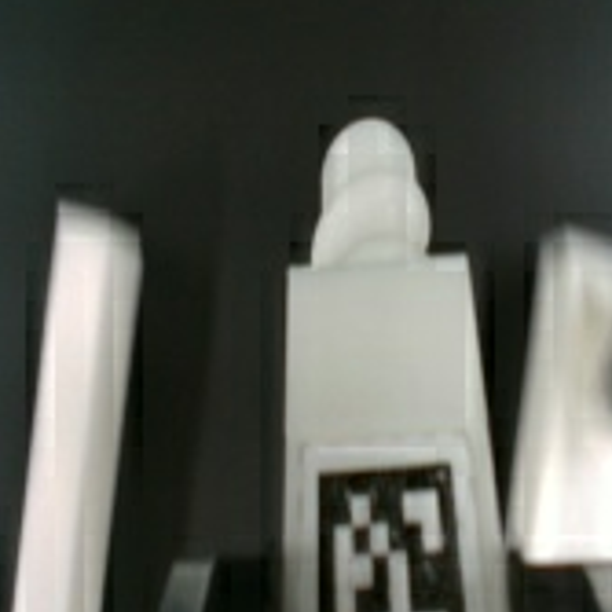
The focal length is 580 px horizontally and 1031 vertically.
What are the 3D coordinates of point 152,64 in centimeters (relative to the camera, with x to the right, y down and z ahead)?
(-6.7, -5.9, 25.9)

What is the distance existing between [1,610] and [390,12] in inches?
8.48

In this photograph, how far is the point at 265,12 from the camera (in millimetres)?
256

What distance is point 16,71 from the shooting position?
0.854 feet

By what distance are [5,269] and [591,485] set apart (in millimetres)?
250

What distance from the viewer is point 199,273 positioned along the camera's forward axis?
0.830 ft

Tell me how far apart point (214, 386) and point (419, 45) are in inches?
4.77

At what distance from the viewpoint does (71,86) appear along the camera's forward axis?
260mm

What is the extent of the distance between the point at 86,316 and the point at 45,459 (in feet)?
0.10

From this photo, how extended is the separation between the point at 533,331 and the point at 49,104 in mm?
213

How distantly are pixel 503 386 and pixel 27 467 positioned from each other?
0.20 metres

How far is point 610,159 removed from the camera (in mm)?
236

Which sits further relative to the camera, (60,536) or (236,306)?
(236,306)

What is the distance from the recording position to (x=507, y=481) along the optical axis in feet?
0.77

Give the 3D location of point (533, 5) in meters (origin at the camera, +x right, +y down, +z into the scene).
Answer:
(0.098, -0.073, 0.243)

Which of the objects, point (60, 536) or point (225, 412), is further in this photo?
point (225, 412)

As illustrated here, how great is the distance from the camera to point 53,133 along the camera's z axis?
259 mm

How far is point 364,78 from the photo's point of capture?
0.25 metres

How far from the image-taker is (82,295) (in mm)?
221

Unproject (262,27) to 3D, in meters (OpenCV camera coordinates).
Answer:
(-0.019, -0.069, 0.256)

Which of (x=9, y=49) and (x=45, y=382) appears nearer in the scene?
(x=45, y=382)
